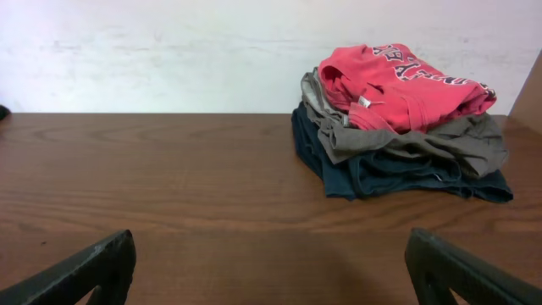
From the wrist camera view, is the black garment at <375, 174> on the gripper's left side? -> no
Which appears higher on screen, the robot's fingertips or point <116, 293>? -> the robot's fingertips
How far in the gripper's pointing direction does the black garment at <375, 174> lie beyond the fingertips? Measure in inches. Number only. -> 9.5
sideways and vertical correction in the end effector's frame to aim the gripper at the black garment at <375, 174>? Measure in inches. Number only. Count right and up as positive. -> 5.4, -4.1
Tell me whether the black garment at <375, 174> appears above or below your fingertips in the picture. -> above
